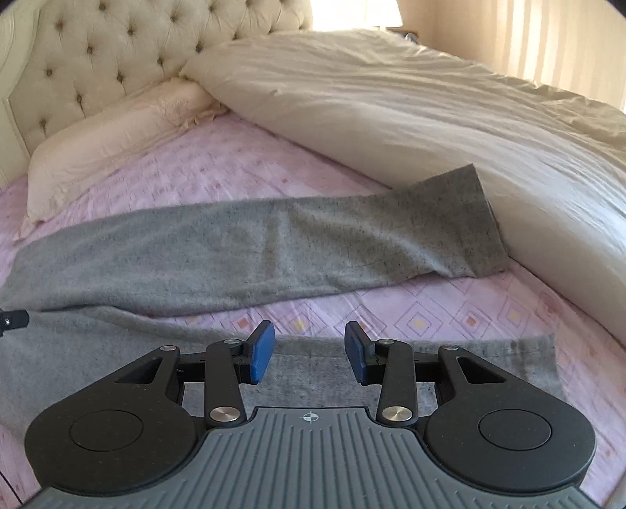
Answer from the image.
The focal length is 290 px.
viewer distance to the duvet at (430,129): 376 mm.
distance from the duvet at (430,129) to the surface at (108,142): 717 mm.
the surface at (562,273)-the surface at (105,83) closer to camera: The surface at (562,273).
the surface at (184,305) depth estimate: 273 mm.
